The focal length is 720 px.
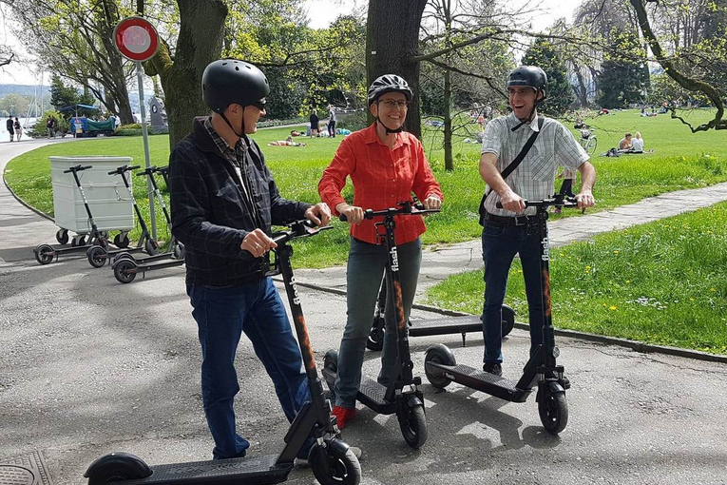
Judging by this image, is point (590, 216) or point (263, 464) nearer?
point (263, 464)

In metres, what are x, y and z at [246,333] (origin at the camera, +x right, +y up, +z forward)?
(-0.61, -0.47, 3.77)

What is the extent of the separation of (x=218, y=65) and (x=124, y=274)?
6.06 metres

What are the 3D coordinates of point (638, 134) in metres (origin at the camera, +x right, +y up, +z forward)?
(10.27, 4.03, 27.06)

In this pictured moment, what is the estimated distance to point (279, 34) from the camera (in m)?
25.8

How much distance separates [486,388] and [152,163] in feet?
71.6

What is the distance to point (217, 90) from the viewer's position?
3.34 metres

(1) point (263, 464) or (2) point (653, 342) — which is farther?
(2) point (653, 342)

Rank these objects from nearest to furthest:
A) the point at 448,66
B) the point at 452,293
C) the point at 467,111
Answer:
the point at 452,293 → the point at 448,66 → the point at 467,111

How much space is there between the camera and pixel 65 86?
66.3 meters

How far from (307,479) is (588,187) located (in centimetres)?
235

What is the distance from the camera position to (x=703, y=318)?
6.11 metres

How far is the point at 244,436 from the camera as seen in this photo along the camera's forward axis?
4360 millimetres

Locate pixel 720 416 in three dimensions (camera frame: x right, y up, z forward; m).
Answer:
(2.19, -1.06, 4.43)

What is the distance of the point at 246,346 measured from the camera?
6157 millimetres

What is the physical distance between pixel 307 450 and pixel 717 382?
298 centimetres

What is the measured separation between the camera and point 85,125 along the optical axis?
174ft

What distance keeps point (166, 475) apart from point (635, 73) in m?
53.4

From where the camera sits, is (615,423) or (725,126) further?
(725,126)

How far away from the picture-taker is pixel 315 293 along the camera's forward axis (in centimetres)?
809

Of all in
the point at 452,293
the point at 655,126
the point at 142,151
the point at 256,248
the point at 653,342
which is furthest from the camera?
the point at 655,126

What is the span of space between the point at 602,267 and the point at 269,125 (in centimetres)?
4827

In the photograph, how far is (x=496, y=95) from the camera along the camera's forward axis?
16.7m
